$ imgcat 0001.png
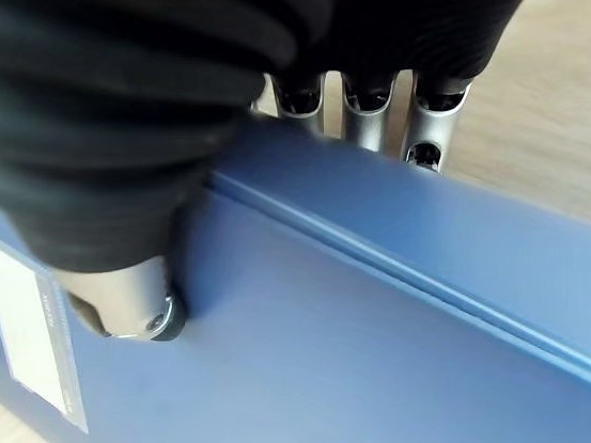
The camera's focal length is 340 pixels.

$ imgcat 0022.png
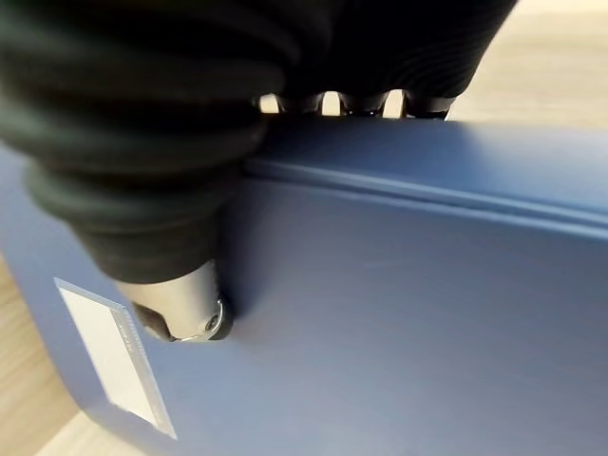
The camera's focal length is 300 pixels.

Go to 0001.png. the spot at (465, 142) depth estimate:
15 centimeters
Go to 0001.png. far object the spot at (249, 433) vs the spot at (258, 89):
the spot at (249, 433)
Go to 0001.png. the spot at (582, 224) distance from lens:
8 centimeters
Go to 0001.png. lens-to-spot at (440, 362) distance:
7 centimeters
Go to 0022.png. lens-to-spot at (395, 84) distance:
8 centimeters
